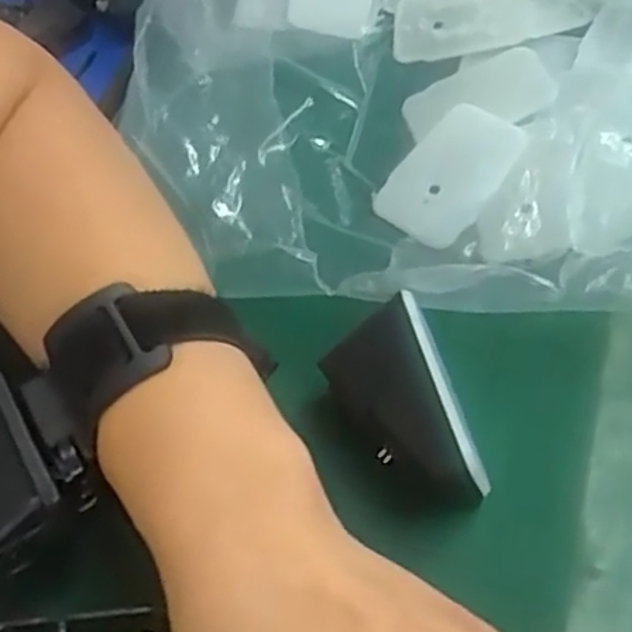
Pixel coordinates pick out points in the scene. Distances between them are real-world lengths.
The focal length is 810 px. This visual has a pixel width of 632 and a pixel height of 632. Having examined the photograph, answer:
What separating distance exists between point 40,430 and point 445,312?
5.62 inches

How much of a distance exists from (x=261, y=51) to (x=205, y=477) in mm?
231

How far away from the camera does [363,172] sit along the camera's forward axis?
367 millimetres

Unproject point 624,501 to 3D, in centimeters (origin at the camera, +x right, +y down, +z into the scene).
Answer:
(10.6, 6.3, 28.1)

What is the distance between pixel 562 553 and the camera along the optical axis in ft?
0.89

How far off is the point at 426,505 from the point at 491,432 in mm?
34

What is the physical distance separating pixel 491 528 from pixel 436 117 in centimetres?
19.0

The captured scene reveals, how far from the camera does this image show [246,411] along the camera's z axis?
0.803ft

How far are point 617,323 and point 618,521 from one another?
0.247ft

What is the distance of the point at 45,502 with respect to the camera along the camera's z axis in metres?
0.25

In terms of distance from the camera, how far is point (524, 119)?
352 mm

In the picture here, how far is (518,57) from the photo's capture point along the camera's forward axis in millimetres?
372

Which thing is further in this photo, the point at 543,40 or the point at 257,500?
the point at 543,40

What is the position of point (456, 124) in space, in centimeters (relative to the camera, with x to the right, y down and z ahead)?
(6.4, -8.8, 36.4)

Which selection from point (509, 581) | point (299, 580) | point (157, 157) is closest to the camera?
point (299, 580)

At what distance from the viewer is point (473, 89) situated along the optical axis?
370 mm

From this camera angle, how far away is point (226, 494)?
0.23 m

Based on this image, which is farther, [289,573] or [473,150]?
[473,150]

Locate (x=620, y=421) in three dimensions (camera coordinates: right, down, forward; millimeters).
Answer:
(109, 37, 291)

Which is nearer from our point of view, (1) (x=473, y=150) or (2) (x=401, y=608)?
(2) (x=401, y=608)

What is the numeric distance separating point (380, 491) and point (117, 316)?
108 mm

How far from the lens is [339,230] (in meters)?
0.35

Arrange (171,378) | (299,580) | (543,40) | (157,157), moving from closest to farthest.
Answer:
(299,580) < (171,378) < (157,157) < (543,40)
